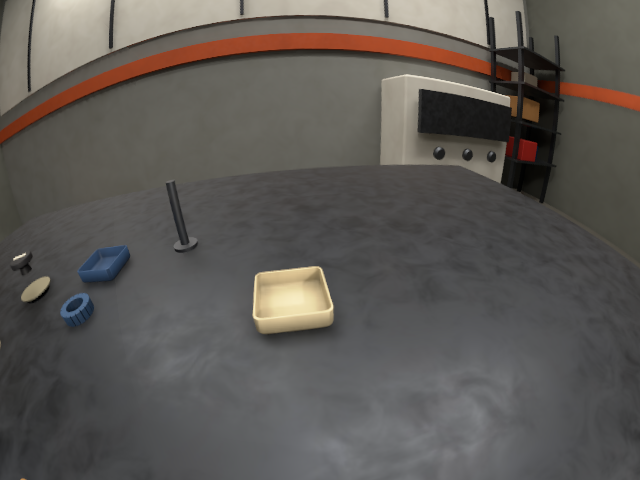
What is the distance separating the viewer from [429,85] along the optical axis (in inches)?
87.05

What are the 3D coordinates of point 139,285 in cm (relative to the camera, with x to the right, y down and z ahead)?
(-33.1, 8.3, 39.8)

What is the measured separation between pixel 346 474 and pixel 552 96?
453.5 cm

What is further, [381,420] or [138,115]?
[138,115]

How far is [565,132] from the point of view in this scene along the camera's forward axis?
2527mm

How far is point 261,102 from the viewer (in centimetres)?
267.7

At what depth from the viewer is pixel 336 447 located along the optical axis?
0.185 meters

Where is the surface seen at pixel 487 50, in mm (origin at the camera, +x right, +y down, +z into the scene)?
(2495, -2823, 2618)

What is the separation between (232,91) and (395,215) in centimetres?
278.5

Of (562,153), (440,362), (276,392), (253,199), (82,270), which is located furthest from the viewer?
(562,153)

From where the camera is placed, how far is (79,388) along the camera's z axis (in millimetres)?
196

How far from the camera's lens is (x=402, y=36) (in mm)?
2483

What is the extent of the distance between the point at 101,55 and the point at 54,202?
2.318m

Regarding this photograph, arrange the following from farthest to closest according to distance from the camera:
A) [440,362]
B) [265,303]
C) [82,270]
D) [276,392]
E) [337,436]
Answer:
1. [82,270]
2. [265,303]
3. [440,362]
4. [276,392]
5. [337,436]

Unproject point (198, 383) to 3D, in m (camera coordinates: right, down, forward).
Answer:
(-0.136, 0.161, 0.242)

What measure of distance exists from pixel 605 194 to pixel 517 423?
13.996ft

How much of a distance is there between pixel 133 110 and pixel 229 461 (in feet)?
11.751

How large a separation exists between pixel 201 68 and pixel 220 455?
10.857ft

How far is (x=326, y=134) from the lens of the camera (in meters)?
2.985

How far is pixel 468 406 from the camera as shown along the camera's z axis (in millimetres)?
203

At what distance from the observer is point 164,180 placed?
112.89 inches

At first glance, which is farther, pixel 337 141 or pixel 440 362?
pixel 337 141

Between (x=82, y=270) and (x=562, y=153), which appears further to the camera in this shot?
(x=562, y=153)
